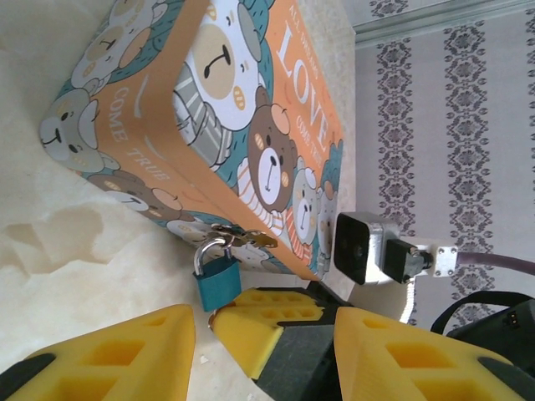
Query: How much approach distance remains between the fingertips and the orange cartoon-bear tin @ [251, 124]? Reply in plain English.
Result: To be level with the orange cartoon-bear tin @ [251, 124], the gripper must still advance 6.5 centimetres.
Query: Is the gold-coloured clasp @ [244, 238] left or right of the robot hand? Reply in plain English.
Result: For alignment with the gold-coloured clasp @ [244, 238], the direction of travel is left.
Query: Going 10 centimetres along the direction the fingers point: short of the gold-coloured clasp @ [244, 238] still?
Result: No.
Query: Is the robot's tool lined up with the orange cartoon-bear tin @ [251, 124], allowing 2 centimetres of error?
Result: No.
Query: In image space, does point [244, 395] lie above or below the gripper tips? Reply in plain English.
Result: In the photo, point [244, 395] is below the gripper tips.
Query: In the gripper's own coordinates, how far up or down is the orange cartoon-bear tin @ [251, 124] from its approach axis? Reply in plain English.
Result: The up/down offset of the orange cartoon-bear tin @ [251, 124] from the tool axis, in gripper coordinates, is 4.2 centimetres up.
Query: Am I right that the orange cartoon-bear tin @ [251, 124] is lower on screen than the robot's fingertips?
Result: No.
